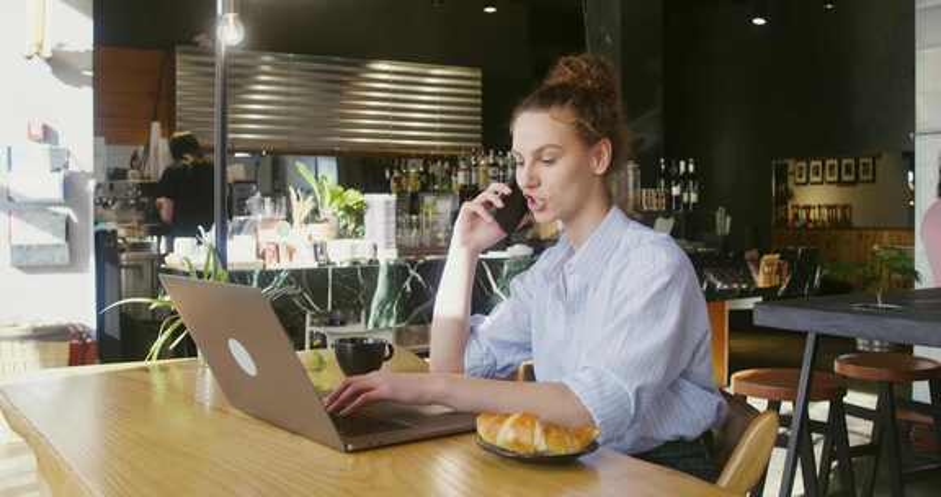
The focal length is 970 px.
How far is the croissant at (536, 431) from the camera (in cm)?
112.3
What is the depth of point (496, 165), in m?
7.553
